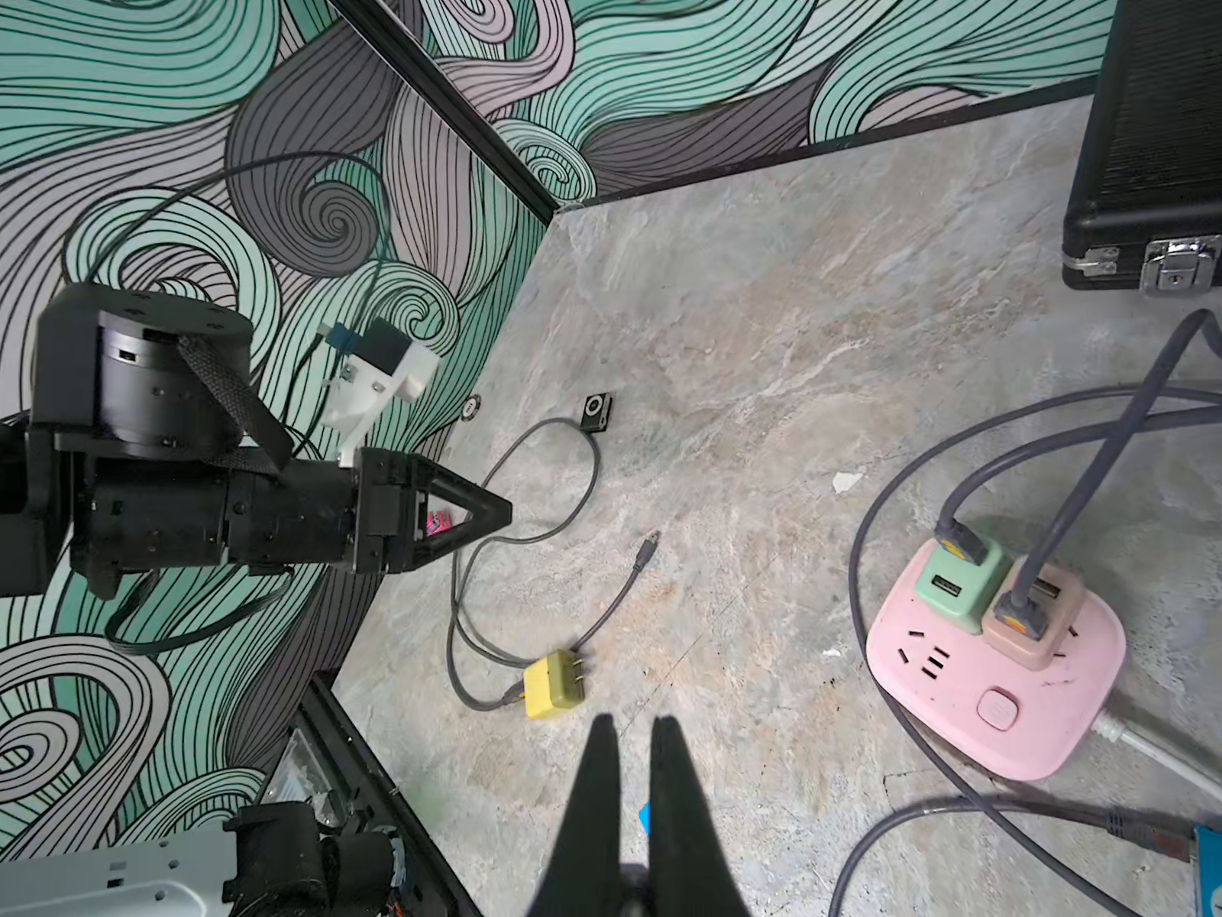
The real width of the plug located at 551,679 is roughly 2.0 inches.
Of the green adapter and the plug located at 551,679, nearest the camera position is the green adapter.
The depth at the pink power strip is 9.8 inches.
